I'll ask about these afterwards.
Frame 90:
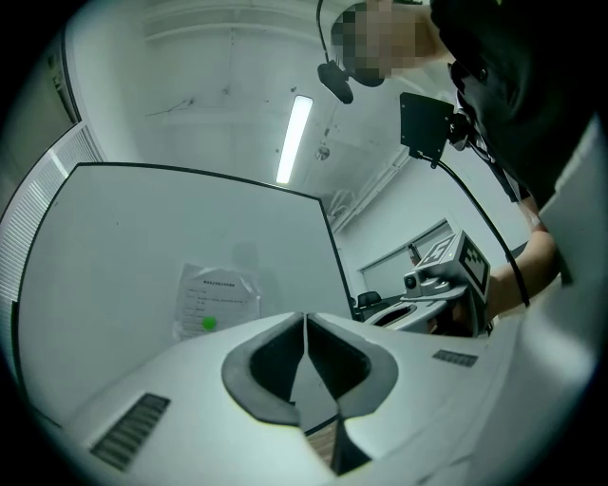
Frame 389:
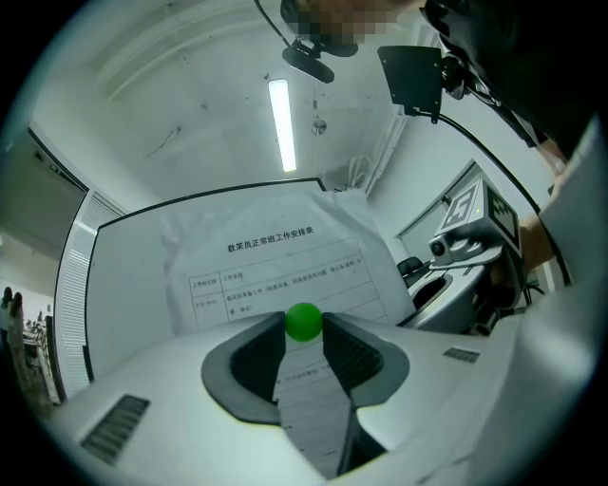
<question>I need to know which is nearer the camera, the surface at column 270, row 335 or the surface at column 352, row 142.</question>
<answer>It's the surface at column 270, row 335.</answer>
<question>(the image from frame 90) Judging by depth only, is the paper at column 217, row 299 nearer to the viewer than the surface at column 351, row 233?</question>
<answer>Yes</answer>
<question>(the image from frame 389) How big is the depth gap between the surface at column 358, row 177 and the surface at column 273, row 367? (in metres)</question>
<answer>2.5 m more distance.</answer>
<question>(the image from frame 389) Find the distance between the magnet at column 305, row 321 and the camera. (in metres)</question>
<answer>I'd estimate 0.1 m.</answer>
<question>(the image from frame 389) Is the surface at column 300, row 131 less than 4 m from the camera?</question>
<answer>Yes</answer>
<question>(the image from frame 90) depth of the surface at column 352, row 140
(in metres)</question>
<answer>Somewhere near 2.0 m.</answer>
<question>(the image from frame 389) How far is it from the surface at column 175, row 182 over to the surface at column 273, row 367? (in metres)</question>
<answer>Just about 3.0 m.</answer>
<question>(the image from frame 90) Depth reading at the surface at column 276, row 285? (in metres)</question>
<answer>It's about 0.4 m away.</answer>
